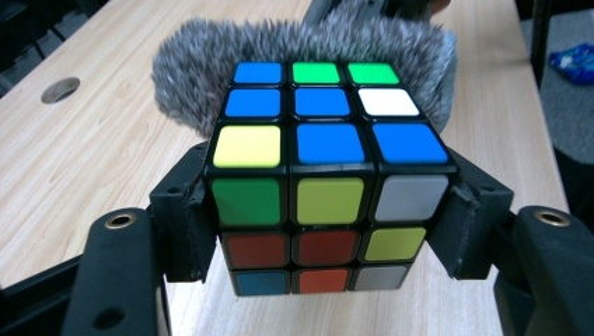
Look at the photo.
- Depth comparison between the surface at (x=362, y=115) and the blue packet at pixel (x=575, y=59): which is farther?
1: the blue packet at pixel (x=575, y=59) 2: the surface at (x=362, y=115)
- 1
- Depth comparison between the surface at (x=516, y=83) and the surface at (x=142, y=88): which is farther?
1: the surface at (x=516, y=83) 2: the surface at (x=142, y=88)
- 2
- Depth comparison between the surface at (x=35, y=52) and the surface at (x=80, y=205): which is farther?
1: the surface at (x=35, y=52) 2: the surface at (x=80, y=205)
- 1
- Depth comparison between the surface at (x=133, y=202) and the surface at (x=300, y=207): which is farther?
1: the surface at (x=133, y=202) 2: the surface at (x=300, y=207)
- 1
